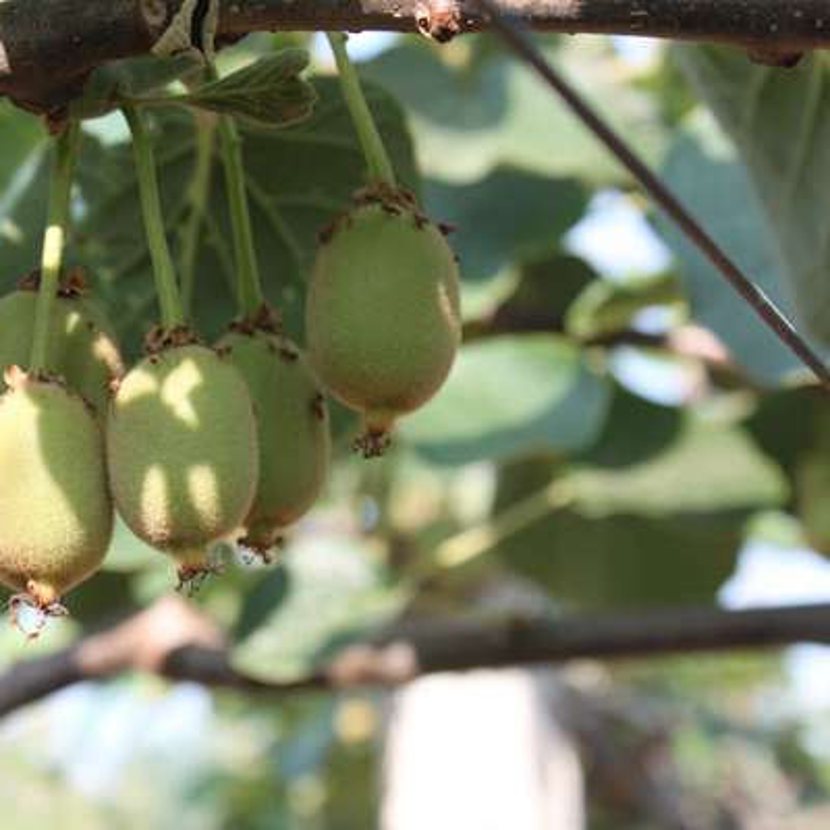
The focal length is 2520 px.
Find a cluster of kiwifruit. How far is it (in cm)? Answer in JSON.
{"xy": [196, 393], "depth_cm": 57.4}
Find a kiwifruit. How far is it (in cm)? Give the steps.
Pixel: (382, 312)
Opposite edges: (378, 453), (386, 189)
Apparent span = sqrt((386 - 378)**2 + (453 - 189)**2) = 264 px
Actual span ~ 6.2 cm
Depth = focal length * actual span / apparent span = 2520 * 6.2 / 264 = 59.2 cm
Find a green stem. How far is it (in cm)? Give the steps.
Pixel: (54, 241)
Opposite edges: (36, 370), (71, 121)
Apparent span = sqrt((71 - 36)**2 + (370 - 121)**2) = 251 px
Actual span ~ 6.1 cm
Depth = focal length * actual span / apparent span = 2520 * 6.1 / 251 = 61.2 cm
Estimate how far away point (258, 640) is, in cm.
109.8
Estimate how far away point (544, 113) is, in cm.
114.0
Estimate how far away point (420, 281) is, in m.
0.593
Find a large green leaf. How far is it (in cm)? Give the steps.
Pixel: (274, 191)
Opposite edges: (1, 279), (407, 137)
Apparent span = sqrt((407 - 1)**2 + (279 - 137)**2) = 430 px
Actual span ~ 13.1 cm
Depth = focal length * actual span / apparent span = 2520 * 13.1 / 430 = 76.8 cm
